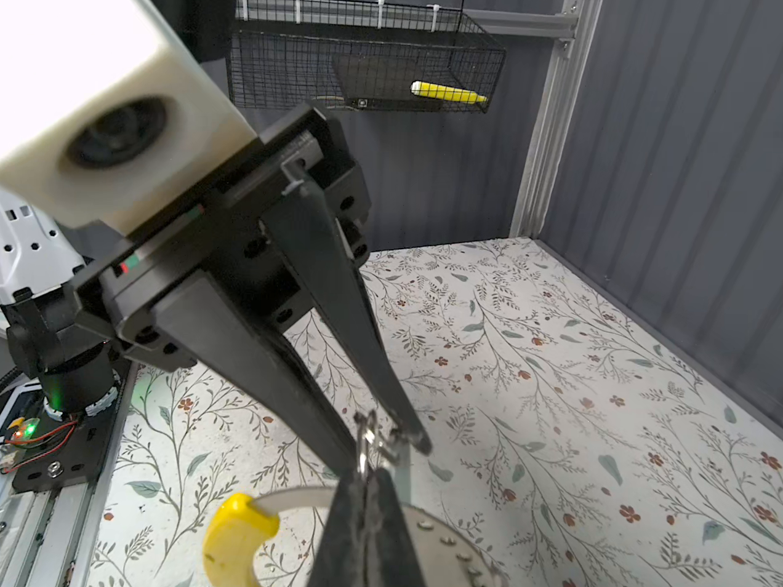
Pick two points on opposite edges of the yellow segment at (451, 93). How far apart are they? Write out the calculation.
Physical size ≈ 11.3 cm
Edge pixels: (410, 86), (486, 100)
Size in the image = √((486 − 410)² + (100 − 86)²) = 77 px
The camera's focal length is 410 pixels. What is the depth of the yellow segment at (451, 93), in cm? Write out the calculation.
Distance = focal length × physical size / size in the image = 410 × 11.3 / 77 = 60.2 cm
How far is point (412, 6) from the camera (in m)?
0.637
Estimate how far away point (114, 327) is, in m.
0.126
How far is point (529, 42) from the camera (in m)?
0.732
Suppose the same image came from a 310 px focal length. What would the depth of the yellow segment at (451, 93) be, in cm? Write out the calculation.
Distance = focal length × physical size / size in the image = 310 × 11.3 / 77 = 45.5 cm
